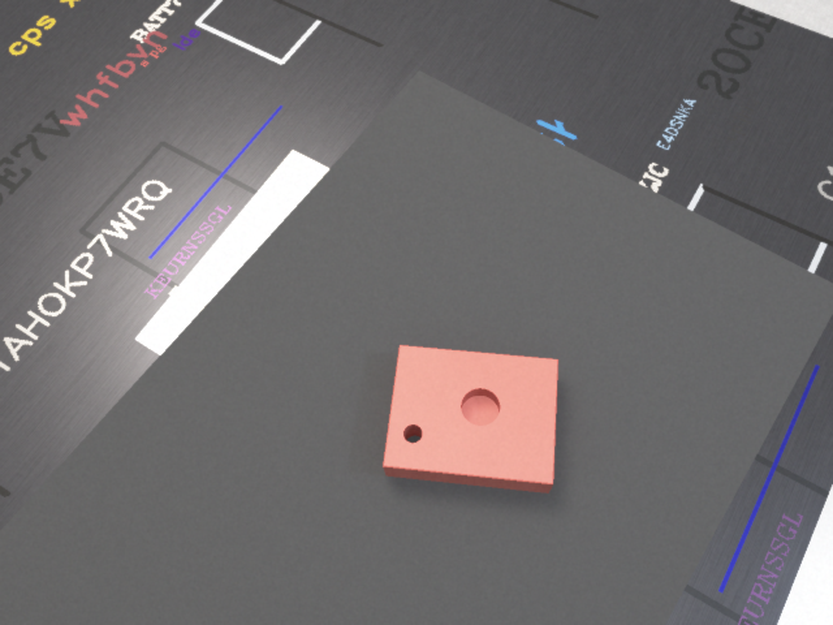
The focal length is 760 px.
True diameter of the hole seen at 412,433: 0.009 m
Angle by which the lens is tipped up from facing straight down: 26 deg
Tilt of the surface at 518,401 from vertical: 90 deg
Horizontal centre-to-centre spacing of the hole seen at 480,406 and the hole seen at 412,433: 0.036 m
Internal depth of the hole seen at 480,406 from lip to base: 0.011 m
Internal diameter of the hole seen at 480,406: 0.019 m
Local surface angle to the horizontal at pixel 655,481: 0 deg
